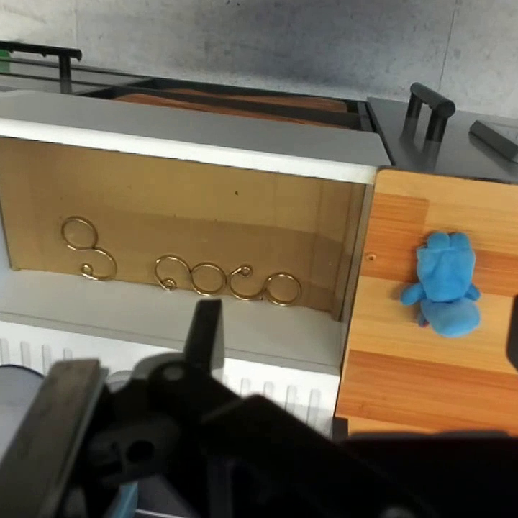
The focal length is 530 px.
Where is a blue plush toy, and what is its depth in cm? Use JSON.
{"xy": [443, 292], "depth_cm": 30.9}
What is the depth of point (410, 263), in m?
0.369
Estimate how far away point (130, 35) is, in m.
0.916
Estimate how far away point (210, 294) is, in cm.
52.3
